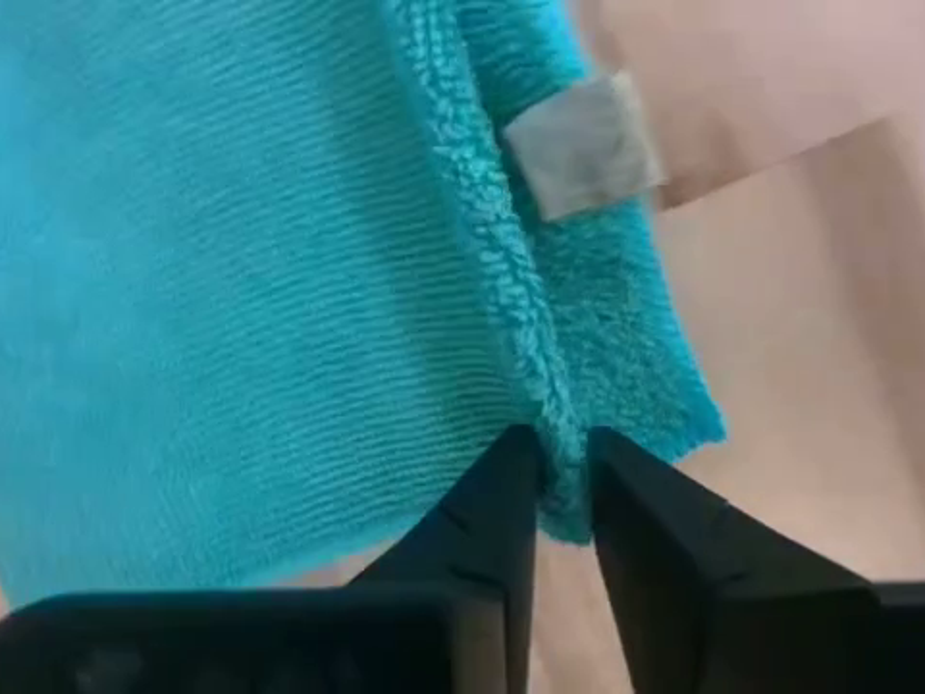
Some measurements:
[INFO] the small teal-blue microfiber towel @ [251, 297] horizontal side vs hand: Left.
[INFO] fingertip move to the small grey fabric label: Right: 0.0 in, then up: 2.0 in, then forward: 0.6 in.
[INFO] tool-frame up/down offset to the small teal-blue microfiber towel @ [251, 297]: Up: 0.8 in.
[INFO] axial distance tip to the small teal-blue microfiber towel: 0.9 in.
